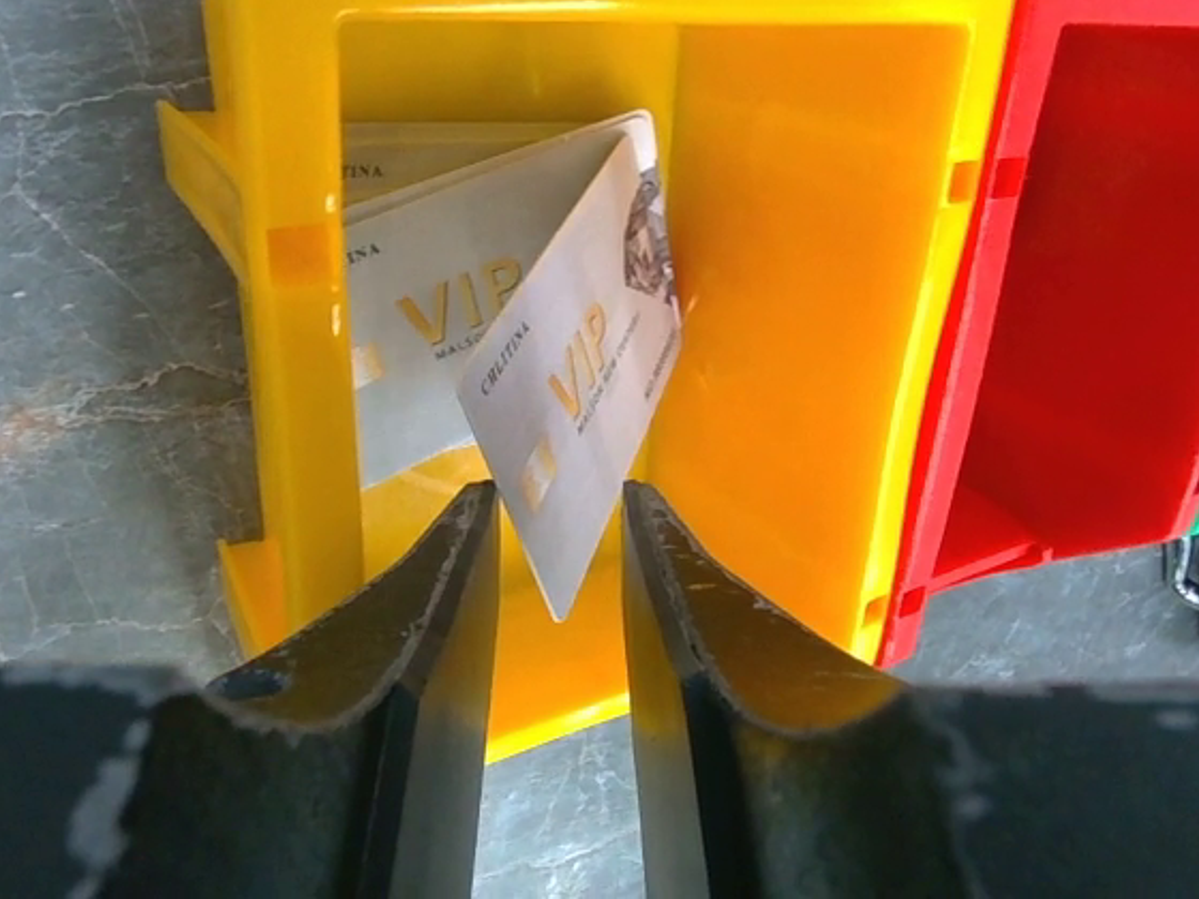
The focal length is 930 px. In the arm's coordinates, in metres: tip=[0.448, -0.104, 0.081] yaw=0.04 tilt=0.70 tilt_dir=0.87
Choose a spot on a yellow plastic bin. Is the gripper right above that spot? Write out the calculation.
Yellow plastic bin: at (806, 54)
Going straight down, the gripper lands at: (546, 492)
Offset right in the image ≈ 0.066 m
Offset up in the image ≈ 0.065 m
Image right, in the arm's axes = (cos(yaw), sin(yaw)) = (cos(0.04), sin(0.04)) = (0.999, 0.040)
Image up, in the arm's axes = (-sin(yaw), cos(yaw)) = (-0.040, 0.999)
Move = offset right * image right + offset up * image up = 0.066 * (0.999, 0.040) + 0.065 * (-0.040, 0.999) = (0.063, 0.068) m
Goal = tip + move = (0.448, -0.104) + (0.063, 0.068) = (0.511, -0.036) m
Distance to move = sqrt(0.063^2 + 0.068^2) = 0.093 m
Lined up (within 0.02 m)? 0.093 >= 0.02, so no
